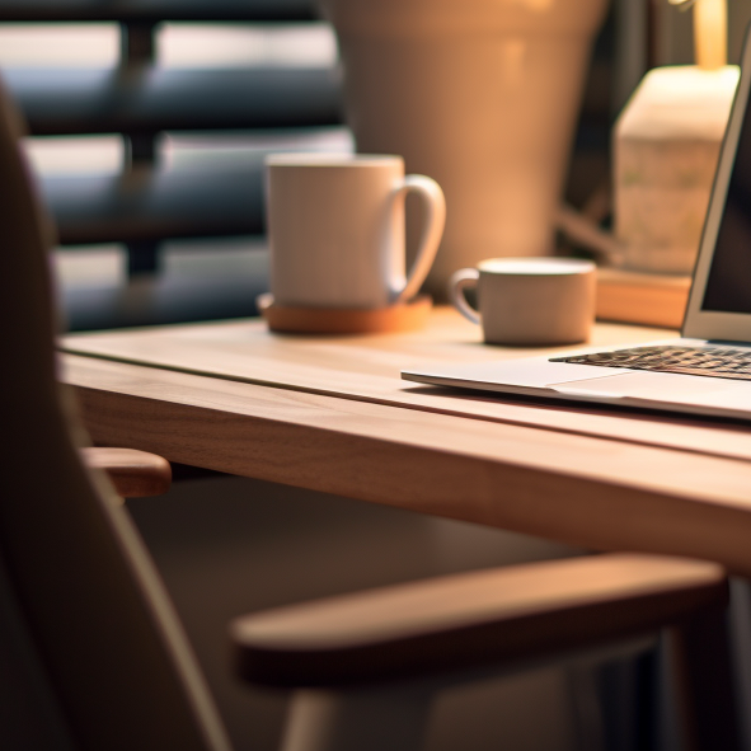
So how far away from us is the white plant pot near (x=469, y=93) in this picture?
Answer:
Roughly 2.15 meters.
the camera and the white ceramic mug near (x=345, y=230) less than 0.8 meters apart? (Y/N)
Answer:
N
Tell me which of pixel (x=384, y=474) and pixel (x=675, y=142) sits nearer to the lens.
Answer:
Pixel (x=384, y=474), I think.
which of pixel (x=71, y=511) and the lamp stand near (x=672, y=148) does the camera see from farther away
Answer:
I think the lamp stand near (x=672, y=148).
